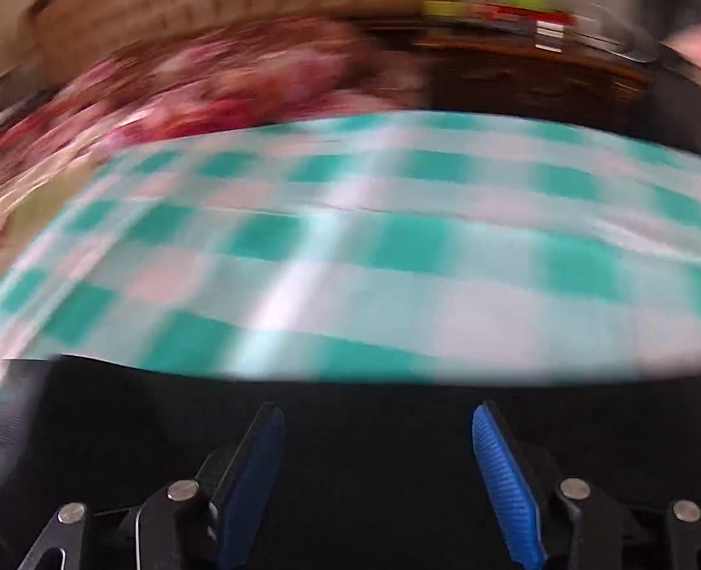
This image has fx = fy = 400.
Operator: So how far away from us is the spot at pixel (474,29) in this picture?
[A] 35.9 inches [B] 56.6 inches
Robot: [A]
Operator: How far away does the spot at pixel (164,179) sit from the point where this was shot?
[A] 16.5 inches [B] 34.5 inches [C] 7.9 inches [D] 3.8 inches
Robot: [A]
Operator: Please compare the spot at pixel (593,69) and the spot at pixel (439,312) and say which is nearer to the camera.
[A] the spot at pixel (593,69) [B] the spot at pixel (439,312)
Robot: [B]
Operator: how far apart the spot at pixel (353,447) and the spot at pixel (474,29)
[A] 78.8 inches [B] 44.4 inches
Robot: [B]
